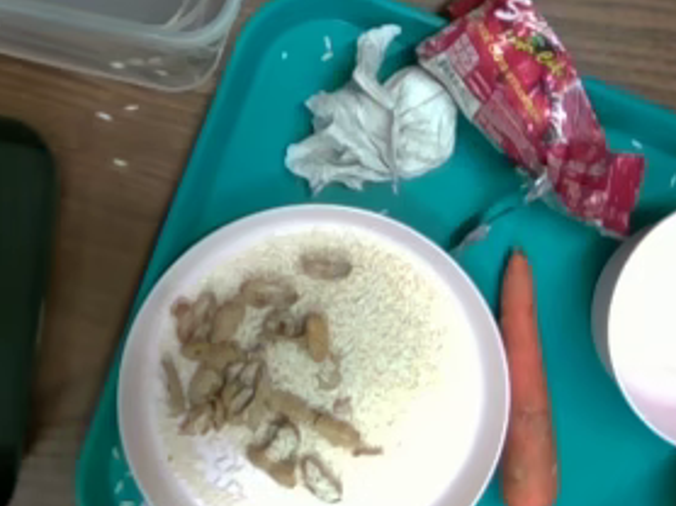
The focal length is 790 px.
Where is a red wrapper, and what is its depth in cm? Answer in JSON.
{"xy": [497, 57], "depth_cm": 36.1}
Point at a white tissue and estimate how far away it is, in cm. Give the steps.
Position in the image: (382, 139)
Edges: (328, 183), (425, 74)
Apparent size = sqrt((425 - 328)^2 + (183 - 74)^2) = 146 px
True size ≈ 6.7 cm
Distance from the camera = focal length * true size / apparent size = 790 * 6.7 / 146 = 36.3 cm
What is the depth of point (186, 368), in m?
0.384
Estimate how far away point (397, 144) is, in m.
0.360
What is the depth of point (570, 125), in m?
0.371
